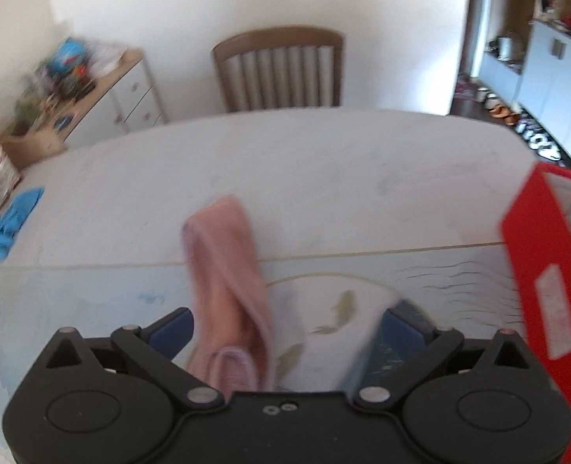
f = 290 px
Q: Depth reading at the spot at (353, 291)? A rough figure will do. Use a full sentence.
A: Looking through the camera, the spot at (353, 291) is about 26 centimetres away.
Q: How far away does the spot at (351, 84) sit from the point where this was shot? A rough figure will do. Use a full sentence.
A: The camera sees the spot at (351, 84) at a depth of 104 centimetres.
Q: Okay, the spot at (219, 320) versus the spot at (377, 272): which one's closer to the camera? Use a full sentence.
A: Between the spot at (377, 272) and the spot at (219, 320), the nearer to the camera turns out to be the spot at (219, 320).
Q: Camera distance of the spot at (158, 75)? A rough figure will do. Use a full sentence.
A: The spot at (158, 75) lies at roughly 97 centimetres from the camera.
